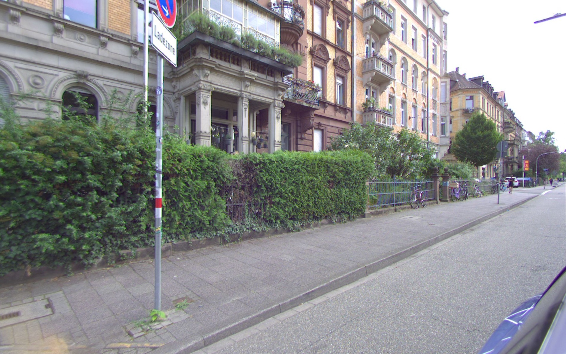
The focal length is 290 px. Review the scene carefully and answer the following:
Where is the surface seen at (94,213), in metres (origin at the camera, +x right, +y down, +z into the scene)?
(-2.66, 0.56, 4.23)

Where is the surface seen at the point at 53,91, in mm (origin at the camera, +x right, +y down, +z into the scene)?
(-6844, -2389, 8880)

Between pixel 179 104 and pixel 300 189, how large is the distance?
258 inches

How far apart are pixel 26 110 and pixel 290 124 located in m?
11.2

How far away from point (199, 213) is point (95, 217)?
176 cm

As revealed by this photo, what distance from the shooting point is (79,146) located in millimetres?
4128

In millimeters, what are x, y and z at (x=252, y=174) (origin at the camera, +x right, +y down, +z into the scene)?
(-603, 21, 6593)

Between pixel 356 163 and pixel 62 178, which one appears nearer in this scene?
pixel 62 178

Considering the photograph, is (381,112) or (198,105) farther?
(381,112)

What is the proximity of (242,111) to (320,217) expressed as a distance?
17.6ft

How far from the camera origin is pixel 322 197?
8.17 meters

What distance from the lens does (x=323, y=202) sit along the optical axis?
27.1 feet

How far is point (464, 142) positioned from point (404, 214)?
30.6m

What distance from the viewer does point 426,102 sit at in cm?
3051

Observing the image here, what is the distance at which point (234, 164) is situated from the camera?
20.6 feet

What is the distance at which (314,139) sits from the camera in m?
17.5

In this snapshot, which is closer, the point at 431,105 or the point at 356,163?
the point at 356,163

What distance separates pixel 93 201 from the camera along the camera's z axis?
445 cm

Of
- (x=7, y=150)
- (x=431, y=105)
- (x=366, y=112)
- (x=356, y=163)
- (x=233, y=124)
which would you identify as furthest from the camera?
(x=431, y=105)

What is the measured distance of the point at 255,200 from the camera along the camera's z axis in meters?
6.71

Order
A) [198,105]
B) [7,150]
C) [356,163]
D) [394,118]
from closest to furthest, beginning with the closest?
[7,150]
[356,163]
[198,105]
[394,118]

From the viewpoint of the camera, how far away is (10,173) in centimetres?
368

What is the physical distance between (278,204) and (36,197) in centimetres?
458
